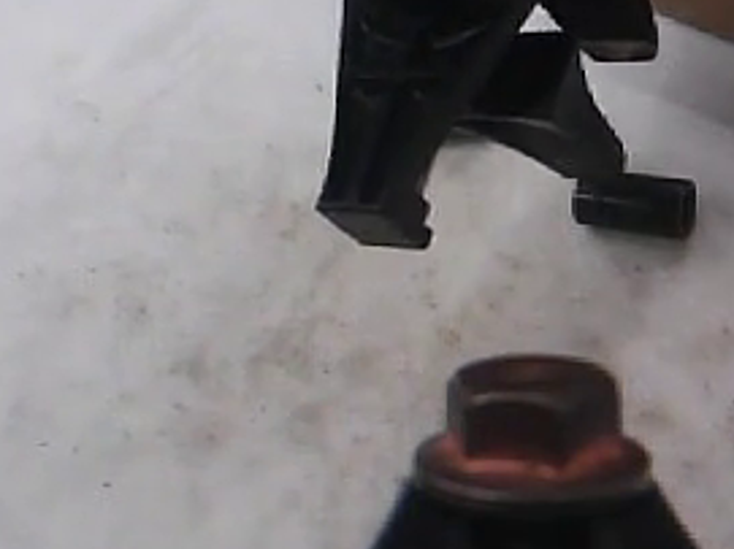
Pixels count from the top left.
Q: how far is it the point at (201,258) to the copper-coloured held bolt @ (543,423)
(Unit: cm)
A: 35.2
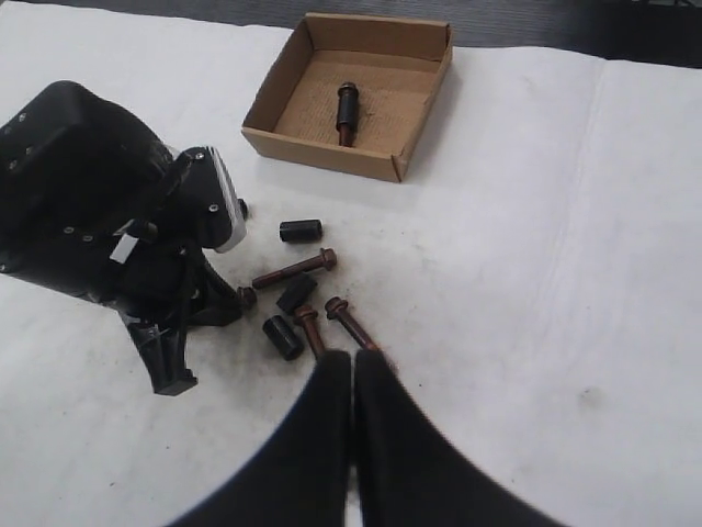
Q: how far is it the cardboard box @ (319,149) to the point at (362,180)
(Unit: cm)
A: 4.8
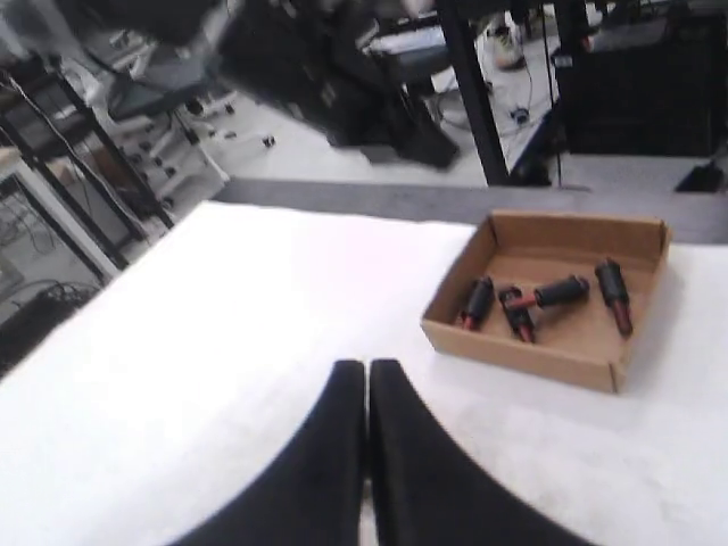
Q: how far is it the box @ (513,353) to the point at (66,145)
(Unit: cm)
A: 200.8
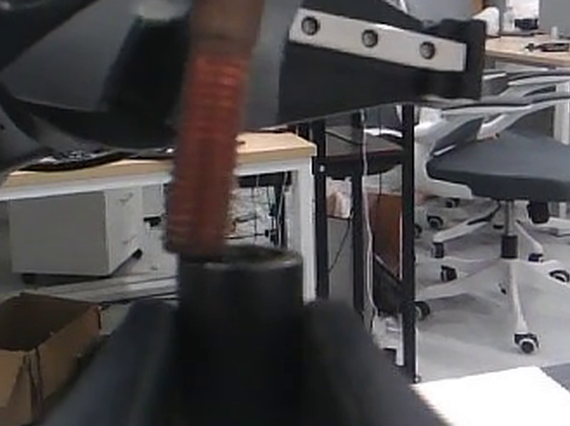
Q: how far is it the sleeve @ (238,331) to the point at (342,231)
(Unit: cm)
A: 245.3
